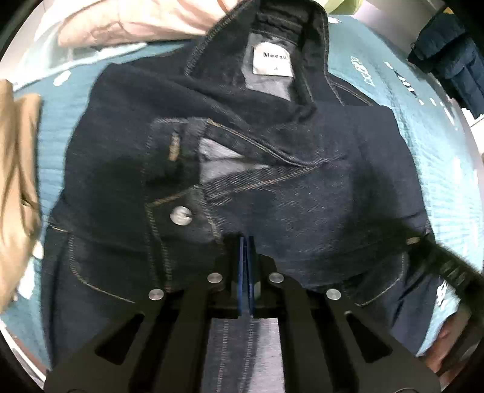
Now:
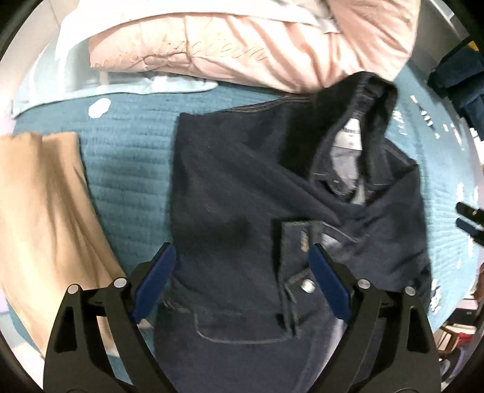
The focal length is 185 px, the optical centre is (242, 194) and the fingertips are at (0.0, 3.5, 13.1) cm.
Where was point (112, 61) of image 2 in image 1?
[71, 38]
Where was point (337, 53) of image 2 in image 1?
out of view
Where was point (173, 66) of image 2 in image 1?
[114, 37]
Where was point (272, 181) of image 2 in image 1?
[152, 87]
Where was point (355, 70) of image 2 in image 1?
out of view
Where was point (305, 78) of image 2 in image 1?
[214, 16]
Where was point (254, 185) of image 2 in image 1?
[137, 97]
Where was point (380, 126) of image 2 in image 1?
[313, 48]
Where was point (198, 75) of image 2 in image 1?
[131, 39]
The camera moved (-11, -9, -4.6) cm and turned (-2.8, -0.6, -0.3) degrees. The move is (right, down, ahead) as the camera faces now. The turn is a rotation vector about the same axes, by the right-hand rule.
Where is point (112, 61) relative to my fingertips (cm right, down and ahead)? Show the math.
In image 1: (71, 38)
Lens distortion: too large to triangulate
Estimated depth ≈ 14.1 cm
Right of the camera ≈ -16.2 cm
Down from the camera ≈ -16.7 cm
Offset = (right, down, depth) - fingertips = (-16.2, -16.7, 14.1) - (0.0, 3.5, 13.1) = (-16.2, -20.2, 1.0) cm
If I closed now, would that point be between the fingertips? no
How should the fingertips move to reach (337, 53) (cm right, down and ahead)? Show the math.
In image 1: out of view, so can't triangulate
Estimated depth ≈ 15.3 cm
Right of the camera ≈ 11.5 cm
Down from the camera ≈ -17.1 cm
Offset = (right, down, depth) - fingertips = (11.5, -17.1, 15.3) - (0.0, 3.5, 13.1) = (11.5, -20.6, 2.2) cm
If I closed now, would that point be between the fingertips? no
